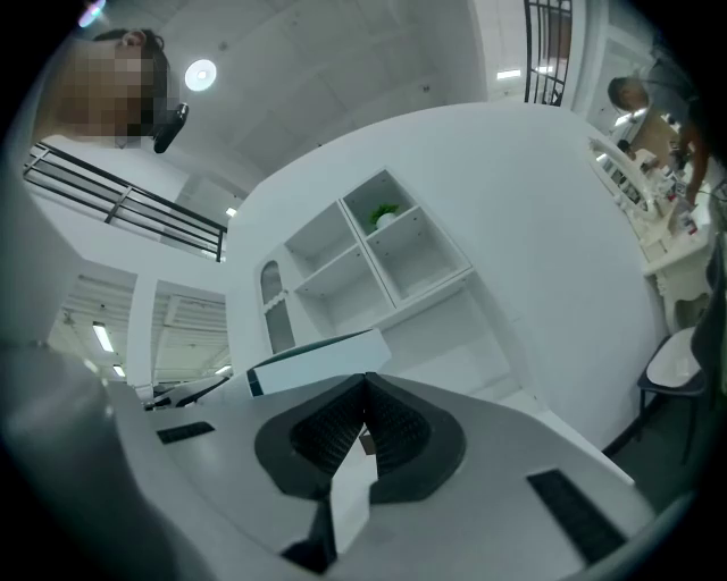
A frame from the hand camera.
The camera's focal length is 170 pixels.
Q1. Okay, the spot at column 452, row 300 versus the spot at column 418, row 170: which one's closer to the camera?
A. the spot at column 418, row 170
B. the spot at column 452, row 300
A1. B. the spot at column 452, row 300

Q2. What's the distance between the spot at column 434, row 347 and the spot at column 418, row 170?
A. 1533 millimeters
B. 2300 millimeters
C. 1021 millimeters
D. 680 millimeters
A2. C. 1021 millimeters

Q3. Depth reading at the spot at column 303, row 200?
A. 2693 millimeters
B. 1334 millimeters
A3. B. 1334 millimeters

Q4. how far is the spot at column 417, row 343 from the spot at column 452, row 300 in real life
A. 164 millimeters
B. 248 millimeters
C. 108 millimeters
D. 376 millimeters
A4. B. 248 millimeters

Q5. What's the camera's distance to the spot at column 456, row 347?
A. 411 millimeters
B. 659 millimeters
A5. B. 659 millimeters

